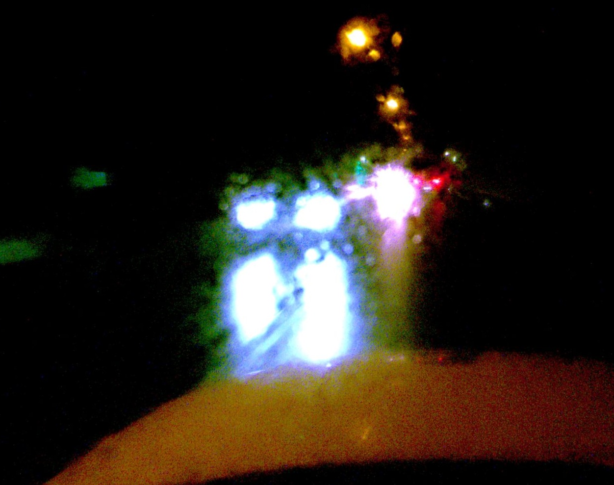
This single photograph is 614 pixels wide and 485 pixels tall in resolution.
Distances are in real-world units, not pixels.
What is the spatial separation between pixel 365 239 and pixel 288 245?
2800mm

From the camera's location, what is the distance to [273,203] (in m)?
13.2

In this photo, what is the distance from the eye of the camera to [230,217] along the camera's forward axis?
16350mm

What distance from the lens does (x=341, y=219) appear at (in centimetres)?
1321

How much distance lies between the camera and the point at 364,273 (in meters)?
7.87

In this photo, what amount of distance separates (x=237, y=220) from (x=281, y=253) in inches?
149

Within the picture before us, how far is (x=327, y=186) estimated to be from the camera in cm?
1303

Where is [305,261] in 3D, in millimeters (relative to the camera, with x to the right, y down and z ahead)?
(-2, 480, 13121)

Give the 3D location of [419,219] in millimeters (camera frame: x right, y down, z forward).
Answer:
(6593, -1212, 28275)

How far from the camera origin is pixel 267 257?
13.0m

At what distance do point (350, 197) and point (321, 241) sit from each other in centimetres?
140

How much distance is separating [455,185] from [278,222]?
57.3ft

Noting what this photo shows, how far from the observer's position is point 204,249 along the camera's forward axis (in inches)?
442

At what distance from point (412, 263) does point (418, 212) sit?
20.7m

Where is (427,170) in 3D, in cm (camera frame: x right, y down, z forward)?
(711, -417, 2790)

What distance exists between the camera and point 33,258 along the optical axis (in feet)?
30.3

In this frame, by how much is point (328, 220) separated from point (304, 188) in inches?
42.7

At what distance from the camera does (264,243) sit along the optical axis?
1325cm
